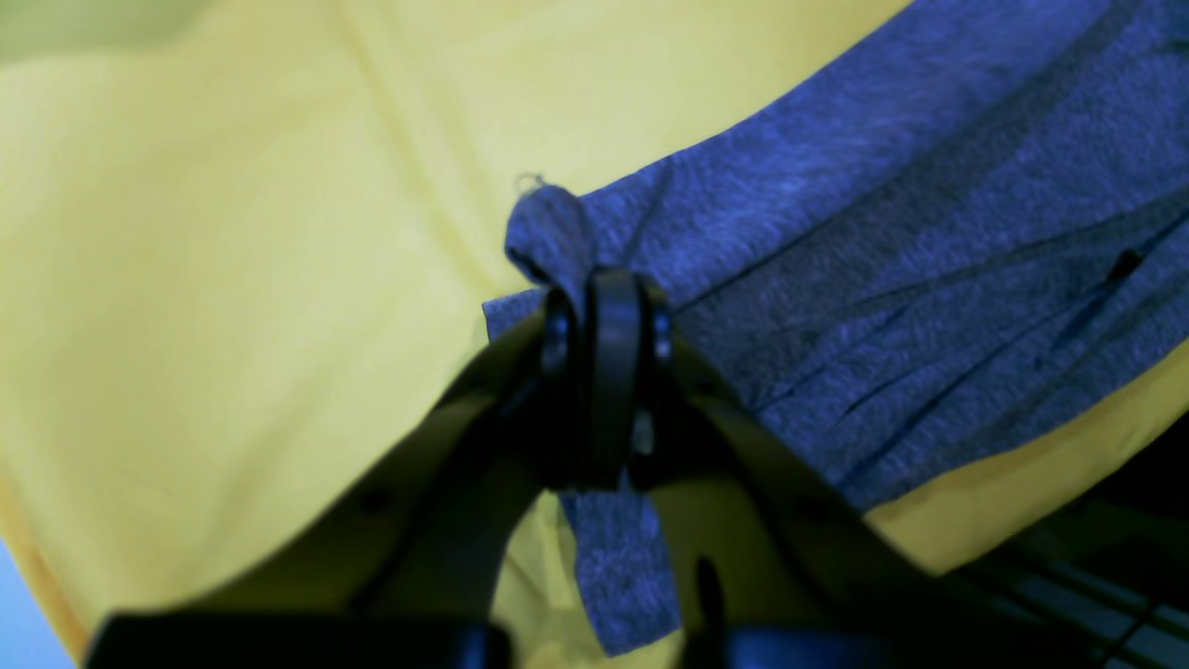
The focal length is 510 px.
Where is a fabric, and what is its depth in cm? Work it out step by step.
Location: (910, 244)
Edge pixels: (812, 78), (996, 453)
Size in pixels = sqrt((996 - 812)^2 + (453 - 78)^2) = 418 px
Physical size: about 18.7 cm
Depth = focal length * physical size / size in pixels = 510 * 18.7 / 418 = 22.8 cm
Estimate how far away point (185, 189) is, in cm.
19.3
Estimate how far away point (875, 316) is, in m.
0.22
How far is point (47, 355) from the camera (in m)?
0.19
